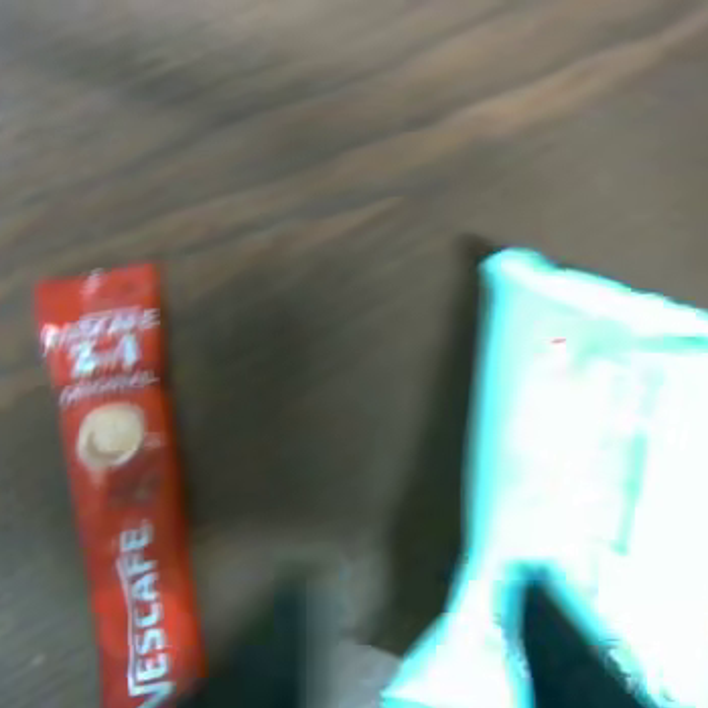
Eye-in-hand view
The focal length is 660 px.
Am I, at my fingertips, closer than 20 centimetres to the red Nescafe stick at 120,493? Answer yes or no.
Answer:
yes
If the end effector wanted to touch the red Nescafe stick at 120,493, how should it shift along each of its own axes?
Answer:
7.6 centimetres left / 3.6 centimetres down / 7.0 centimetres forward
